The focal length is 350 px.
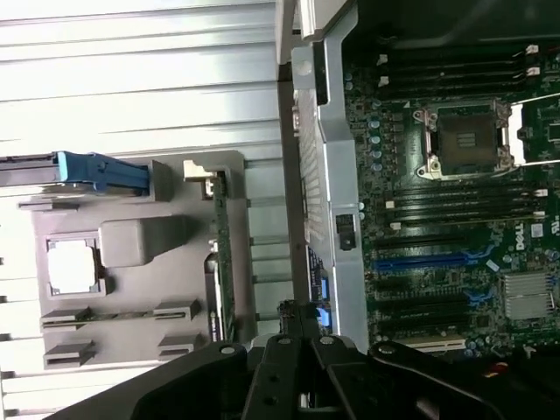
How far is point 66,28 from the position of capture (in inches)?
13.63

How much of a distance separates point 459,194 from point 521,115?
9.2 cm

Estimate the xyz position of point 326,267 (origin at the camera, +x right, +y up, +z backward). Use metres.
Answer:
(0.029, -0.033, -0.213)

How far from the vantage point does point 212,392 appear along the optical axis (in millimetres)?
95

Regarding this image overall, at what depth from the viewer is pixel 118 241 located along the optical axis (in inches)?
8.14

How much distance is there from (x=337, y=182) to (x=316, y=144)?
35mm

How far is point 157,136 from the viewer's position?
34.9cm

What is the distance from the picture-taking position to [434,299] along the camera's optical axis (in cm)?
33.9

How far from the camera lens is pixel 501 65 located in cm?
33.1

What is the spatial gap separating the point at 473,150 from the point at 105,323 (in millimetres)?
405

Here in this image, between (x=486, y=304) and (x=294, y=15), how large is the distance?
0.317m

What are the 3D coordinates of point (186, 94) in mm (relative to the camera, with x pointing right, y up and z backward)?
(-94, 121, -348)

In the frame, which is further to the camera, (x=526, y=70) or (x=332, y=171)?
(x=526, y=70)

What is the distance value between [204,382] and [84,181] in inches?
6.31

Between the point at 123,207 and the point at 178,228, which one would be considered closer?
the point at 178,228

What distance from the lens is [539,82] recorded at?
334 mm

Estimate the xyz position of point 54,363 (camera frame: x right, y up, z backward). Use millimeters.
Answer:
(-214, -142, -324)

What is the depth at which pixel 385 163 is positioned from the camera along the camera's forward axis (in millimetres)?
335

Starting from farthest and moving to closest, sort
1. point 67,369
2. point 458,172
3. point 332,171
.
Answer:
1. point 67,369
2. point 458,172
3. point 332,171

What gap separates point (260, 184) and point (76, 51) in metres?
0.231

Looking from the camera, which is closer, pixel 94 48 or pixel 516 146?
pixel 516 146

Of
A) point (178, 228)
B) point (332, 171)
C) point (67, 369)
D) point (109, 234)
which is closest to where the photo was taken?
point (332, 171)

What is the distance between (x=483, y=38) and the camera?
0.322 metres
